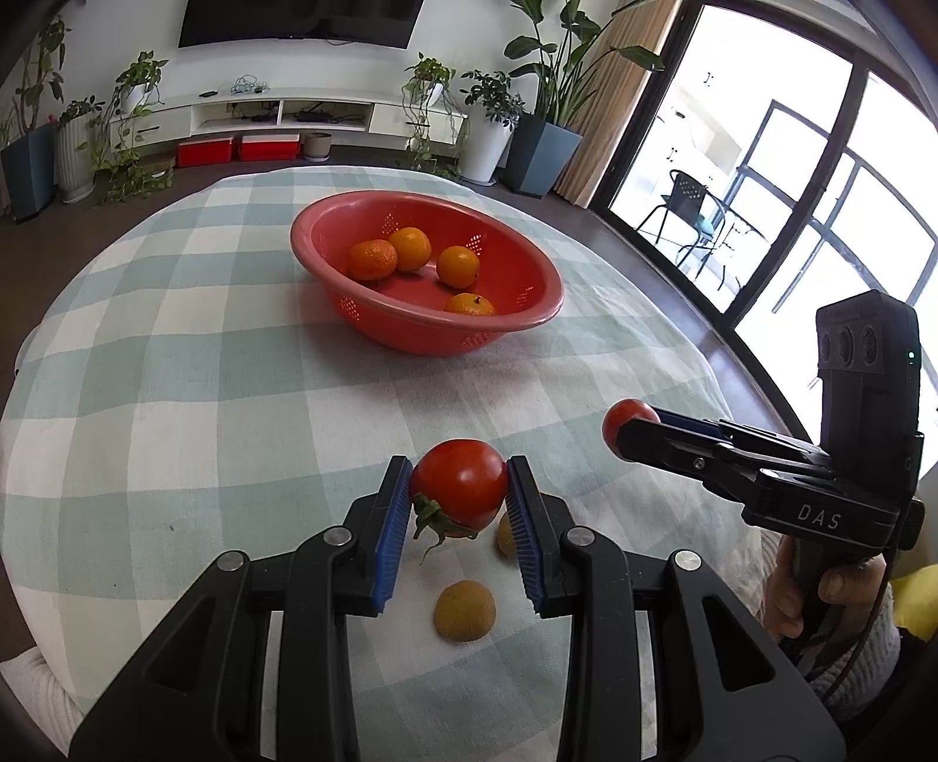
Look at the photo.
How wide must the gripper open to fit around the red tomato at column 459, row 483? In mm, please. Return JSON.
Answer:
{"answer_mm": 29}
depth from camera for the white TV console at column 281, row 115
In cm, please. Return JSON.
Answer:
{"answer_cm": 134.5}
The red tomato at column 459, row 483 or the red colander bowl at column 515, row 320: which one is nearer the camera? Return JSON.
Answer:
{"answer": "red tomato"}
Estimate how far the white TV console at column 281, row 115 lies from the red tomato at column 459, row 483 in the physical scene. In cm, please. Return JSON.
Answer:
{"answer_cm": 207.4}
